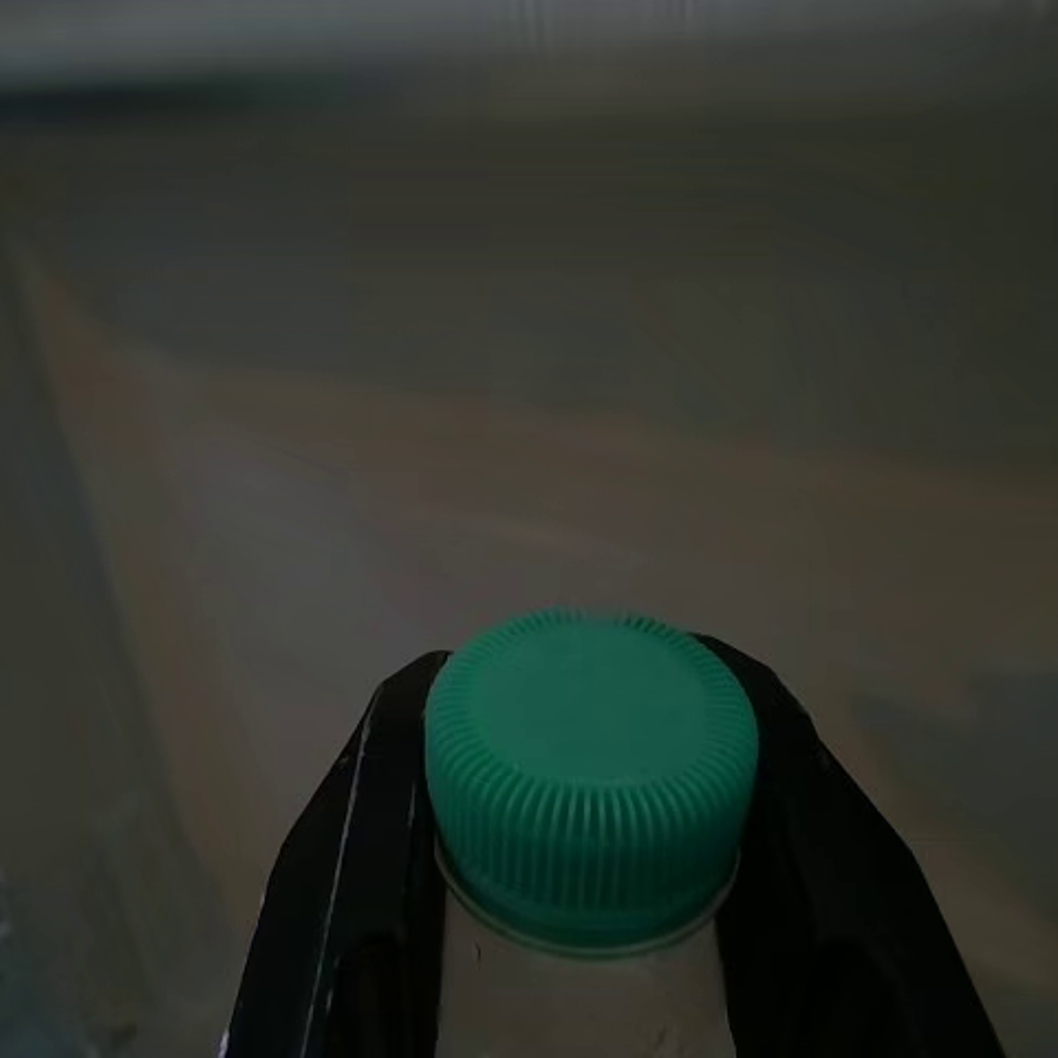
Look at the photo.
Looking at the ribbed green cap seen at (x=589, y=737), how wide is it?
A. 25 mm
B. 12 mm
A
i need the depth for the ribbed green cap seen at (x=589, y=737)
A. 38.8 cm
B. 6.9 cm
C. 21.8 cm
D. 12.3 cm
B
